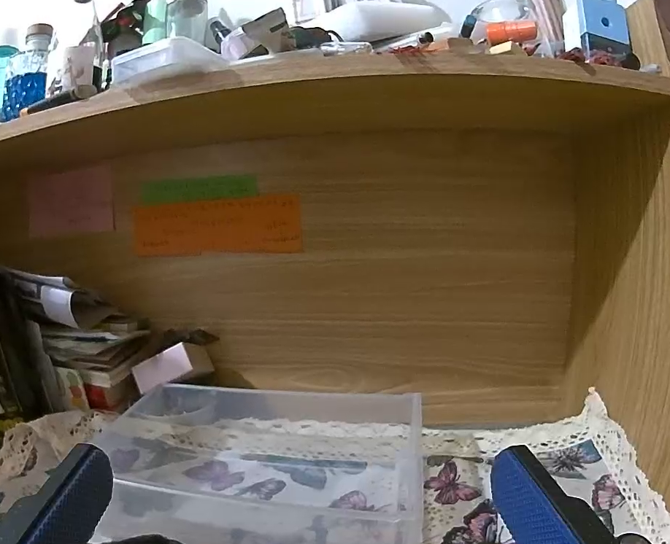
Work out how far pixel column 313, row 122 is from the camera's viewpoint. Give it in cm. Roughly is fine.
41cm.
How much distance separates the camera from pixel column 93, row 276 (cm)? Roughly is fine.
53cm.
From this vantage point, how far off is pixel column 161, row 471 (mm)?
377mm.
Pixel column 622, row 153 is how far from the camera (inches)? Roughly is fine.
14in.
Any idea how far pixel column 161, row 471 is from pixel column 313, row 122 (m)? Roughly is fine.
0.36m.
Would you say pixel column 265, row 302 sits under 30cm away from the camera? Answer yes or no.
No.
